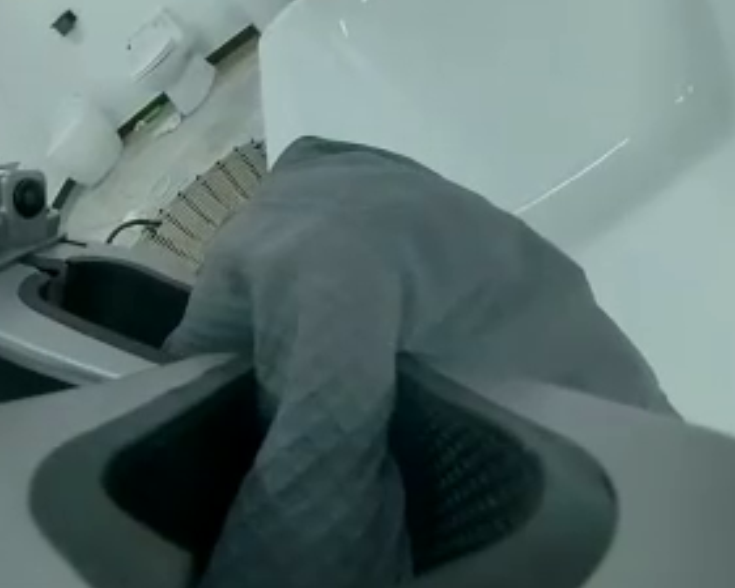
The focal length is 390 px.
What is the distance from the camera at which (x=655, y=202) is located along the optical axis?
51.2 centimetres

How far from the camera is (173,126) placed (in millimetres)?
2185

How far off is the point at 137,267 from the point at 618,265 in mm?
579

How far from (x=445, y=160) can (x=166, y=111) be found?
9.061ft

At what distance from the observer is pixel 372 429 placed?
0.11 meters

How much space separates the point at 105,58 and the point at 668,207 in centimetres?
339.4

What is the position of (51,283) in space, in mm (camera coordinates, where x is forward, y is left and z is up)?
(136, 128, -4)

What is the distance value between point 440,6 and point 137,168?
2.34 meters

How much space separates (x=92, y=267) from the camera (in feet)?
0.51

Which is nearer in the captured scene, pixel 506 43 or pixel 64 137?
pixel 506 43

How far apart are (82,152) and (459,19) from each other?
2.89 meters

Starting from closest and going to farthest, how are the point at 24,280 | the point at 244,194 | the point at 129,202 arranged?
the point at 24,280 → the point at 244,194 → the point at 129,202

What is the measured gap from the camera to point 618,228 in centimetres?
53.2

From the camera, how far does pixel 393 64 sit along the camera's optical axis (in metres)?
0.45

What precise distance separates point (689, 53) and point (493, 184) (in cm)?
38.7

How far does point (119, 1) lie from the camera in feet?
6.35

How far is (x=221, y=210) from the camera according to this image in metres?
0.68

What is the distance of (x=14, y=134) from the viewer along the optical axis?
2329 millimetres

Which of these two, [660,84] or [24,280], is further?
[660,84]

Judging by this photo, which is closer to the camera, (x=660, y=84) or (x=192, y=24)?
(x=660, y=84)

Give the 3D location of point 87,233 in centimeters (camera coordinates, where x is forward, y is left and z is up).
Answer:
(202.1, 165.4, 26.5)

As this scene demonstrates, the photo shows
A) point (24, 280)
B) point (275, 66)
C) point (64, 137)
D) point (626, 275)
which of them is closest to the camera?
point (24, 280)

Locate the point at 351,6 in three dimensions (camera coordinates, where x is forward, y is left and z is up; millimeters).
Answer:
(409, 14, 359)
